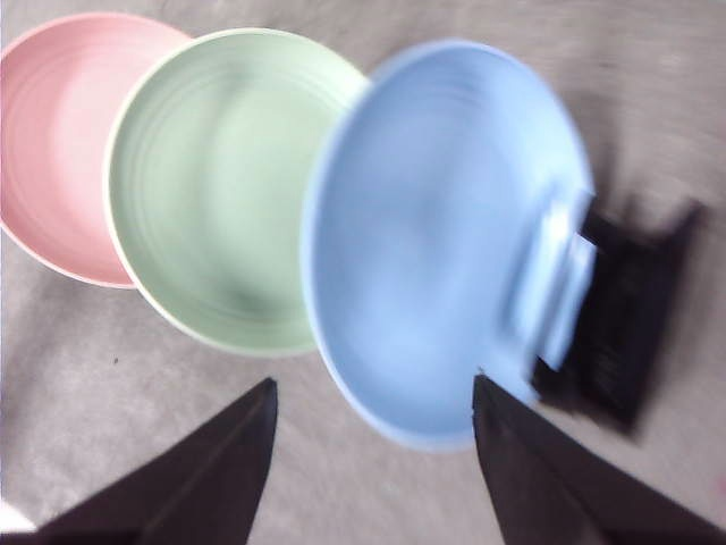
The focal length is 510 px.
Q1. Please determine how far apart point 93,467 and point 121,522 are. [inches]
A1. ~17.0 in.

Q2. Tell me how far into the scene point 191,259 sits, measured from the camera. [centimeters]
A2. ~31.3 cm.

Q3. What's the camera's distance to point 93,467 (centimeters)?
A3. ~43.0 cm.

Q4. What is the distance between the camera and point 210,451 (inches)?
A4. ~3.4 in.

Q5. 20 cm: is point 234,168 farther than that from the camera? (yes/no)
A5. Yes.

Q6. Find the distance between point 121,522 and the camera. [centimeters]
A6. ~6.8 cm.

